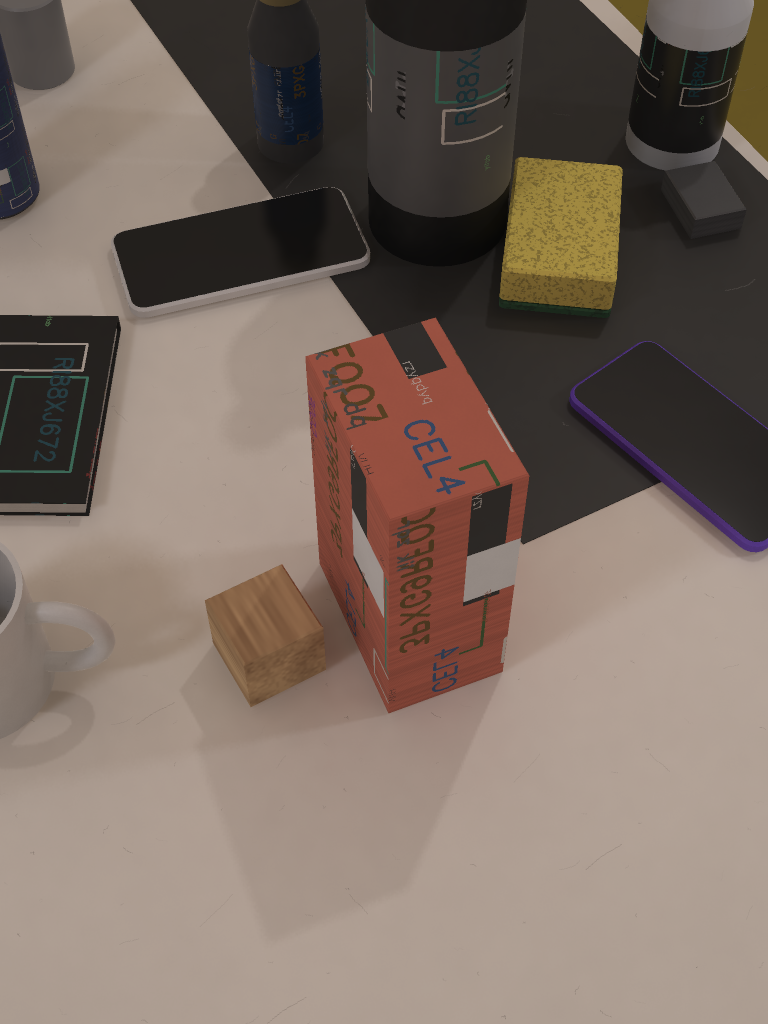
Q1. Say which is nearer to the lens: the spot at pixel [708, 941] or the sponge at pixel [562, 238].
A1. the spot at pixel [708, 941]

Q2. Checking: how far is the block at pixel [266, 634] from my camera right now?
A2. Approximately 0.654m.

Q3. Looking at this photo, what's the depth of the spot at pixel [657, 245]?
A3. Maybe 0.869m.

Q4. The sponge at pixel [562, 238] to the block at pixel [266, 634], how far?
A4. They're about 0.323m apart.

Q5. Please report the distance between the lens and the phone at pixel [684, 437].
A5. 0.767m.

